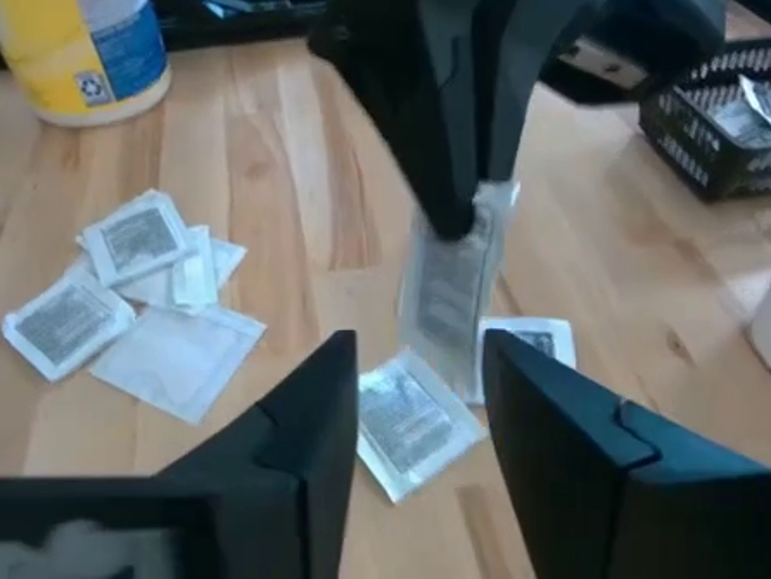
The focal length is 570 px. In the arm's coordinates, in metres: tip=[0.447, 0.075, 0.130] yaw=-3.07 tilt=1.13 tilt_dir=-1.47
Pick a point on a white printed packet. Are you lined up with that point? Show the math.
White printed packet: pixel (419, 424)
Going straight down, the gripper lands at: (433, 573)
Offset right in the picture ≈ -0.003 m
Offset up in the picture ≈ 0.060 m
Picture right, in the arm's axes = (cos(yaw), sin(yaw)) = (cos(-3.07), sin(-3.07)) = (-0.997, -0.072)
Picture up, in the arm's axes = (-sin(yaw), cos(yaw)) = (0.072, -0.997)
Move = offset right × picture right + offset up × picture up = -0.003 × (-0.997, -0.072) + 0.060 × (0.072, -0.997) = (0.007, -0.060) m
New position = tip + move = (0.447, 0.075) + (0.007, -0.060) = (0.454, 0.015) m
Length of the move = √(0.007² + (-0.060)²) = 0.060 m
Lined up (within 0.02 m)? 0.060 ≥ 0.02, so no
